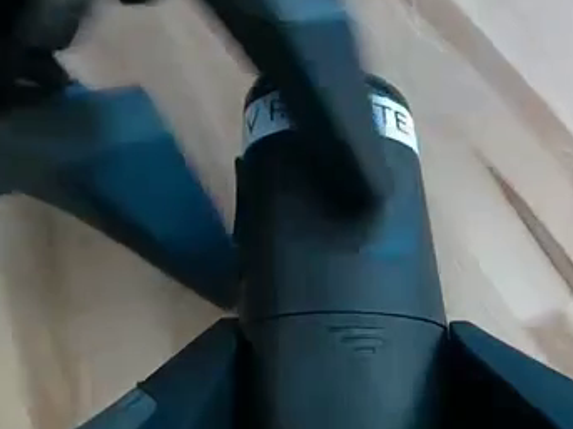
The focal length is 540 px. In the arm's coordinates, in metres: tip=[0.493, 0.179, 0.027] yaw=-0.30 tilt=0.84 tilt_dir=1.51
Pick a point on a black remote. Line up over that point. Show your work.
Black remote: at (339, 271)
Going straight down, the gripper lands at: (360, 348)
Error right in the picture ≈ 0.001 m
Error up in the picture ≈ 0.008 m
Picture right, in the arm's axes = (cos(yaw), sin(yaw)) = (cos(-0.30), sin(-0.30)) = (0.955, -0.296)
Picture up, in the arm's axes = (-sin(yaw), cos(yaw)) = (0.296, 0.955)
Move = error right · picture right + error up · picture up = 0.001 · (0.955, -0.296) + 0.008 · (0.296, 0.955) = (0.003, 0.007) m
Goal = tip + move = (0.493, 0.179) + (0.003, 0.007) = (0.496, 0.186) m
Distance to move = √(0.003² + 0.007²) = 0.008 m
Lined up to begin with (within 0.02 m)? 0.008 < 0.02, so yes
